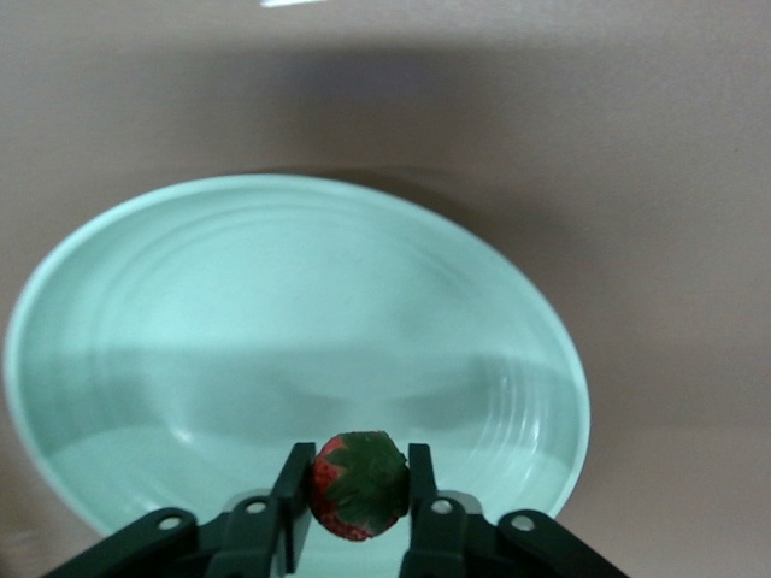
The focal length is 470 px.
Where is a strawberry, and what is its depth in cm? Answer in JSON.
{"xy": [359, 487], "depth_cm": 13.3}
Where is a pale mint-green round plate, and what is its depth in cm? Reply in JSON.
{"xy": [229, 319], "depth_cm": 16.4}
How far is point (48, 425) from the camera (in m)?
0.166
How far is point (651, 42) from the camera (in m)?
0.125
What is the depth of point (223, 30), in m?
0.128
